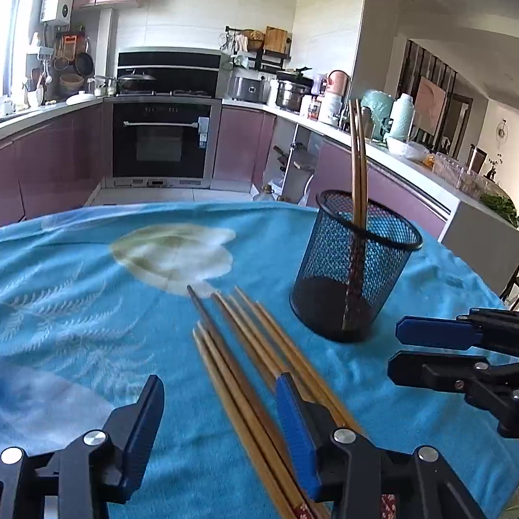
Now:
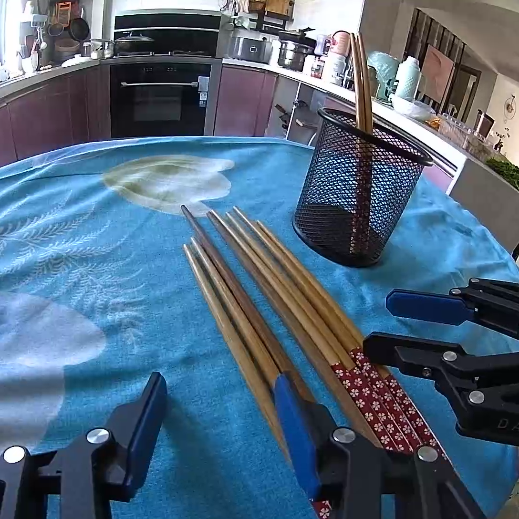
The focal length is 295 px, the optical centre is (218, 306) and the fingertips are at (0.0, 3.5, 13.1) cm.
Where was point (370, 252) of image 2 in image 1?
[361, 326]
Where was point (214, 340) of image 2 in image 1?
[220, 422]
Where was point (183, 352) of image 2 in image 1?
[194, 433]
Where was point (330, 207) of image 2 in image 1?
[325, 282]
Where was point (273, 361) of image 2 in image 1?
[271, 443]
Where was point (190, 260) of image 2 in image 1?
[198, 344]
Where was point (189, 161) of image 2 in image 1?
[193, 231]
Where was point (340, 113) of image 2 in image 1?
[337, 192]
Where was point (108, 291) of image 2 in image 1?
[125, 376]
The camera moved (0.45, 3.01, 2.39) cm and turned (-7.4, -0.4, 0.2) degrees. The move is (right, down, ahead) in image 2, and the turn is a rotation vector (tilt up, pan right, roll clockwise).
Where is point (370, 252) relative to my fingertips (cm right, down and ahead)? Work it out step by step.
Same point in image 1: (361, 326)
Lens distortion: too large to triangulate
Depth by eye ≈ 19.8 cm
Right of the camera ≈ 11.5 cm
Down from the camera ≈ -4.1 cm
From the fingertips = (right, down, depth) - fingertips = (11.5, -4.1, 19.8) - (0.0, 3.5, 13.1) = (11.5, -7.6, 6.7) cm
Would closing now pinch that exact spot? no
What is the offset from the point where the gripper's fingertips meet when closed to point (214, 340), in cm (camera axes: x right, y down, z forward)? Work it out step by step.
Same point in image 1: (220, 422)
Lens distortion: too large to triangulate
Depth by eye ≈ 14.9 cm
Right of the camera = (x - centre x) · depth / focal length = (214 - 218) · 14.9 / 295 = -0.2 cm
Down from the camera = (y - centre y) · depth / focal length = (340 - 306) · 14.9 / 295 = 1.7 cm
From the fingertips = (right, down, depth) - fingertips = (-0.2, 1.7, 14.9) - (0.0, 3.5, 13.1) = (-0.2, -1.8, 1.8) cm
Would closing now pinch that exact spot? no
